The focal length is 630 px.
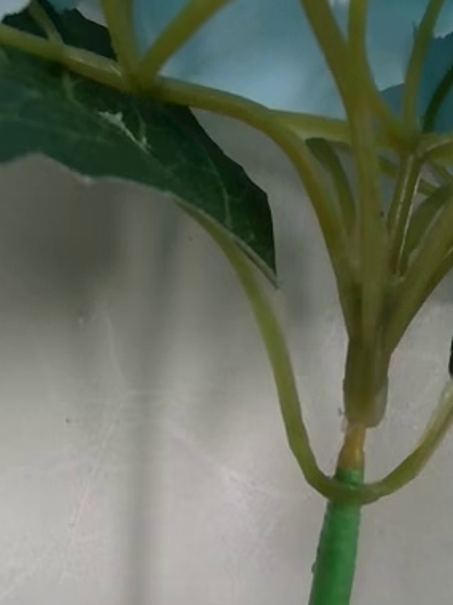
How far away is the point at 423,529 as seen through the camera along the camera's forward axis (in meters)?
0.103

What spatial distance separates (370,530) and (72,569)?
0.050 m

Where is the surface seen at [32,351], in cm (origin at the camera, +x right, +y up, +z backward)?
(-3.0, -0.8, -9.9)

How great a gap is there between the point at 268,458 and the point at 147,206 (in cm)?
4.5

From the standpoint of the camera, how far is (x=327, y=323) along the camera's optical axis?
102 millimetres

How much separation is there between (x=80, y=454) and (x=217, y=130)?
55 mm

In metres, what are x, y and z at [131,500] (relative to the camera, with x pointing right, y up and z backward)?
(-0.015, -0.032, -0.100)

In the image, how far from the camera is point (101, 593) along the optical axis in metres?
0.099

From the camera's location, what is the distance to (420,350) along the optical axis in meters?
0.103

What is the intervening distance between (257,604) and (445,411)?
0.150 feet

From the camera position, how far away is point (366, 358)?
0.310 feet

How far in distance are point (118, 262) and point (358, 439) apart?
0.047m

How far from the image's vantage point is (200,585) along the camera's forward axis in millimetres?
100

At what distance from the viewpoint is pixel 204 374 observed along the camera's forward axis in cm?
10.1

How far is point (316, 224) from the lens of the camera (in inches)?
4.02

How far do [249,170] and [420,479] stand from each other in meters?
0.059

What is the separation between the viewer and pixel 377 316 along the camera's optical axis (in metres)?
0.093

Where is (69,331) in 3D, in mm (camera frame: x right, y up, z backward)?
(-25, -5, -99)
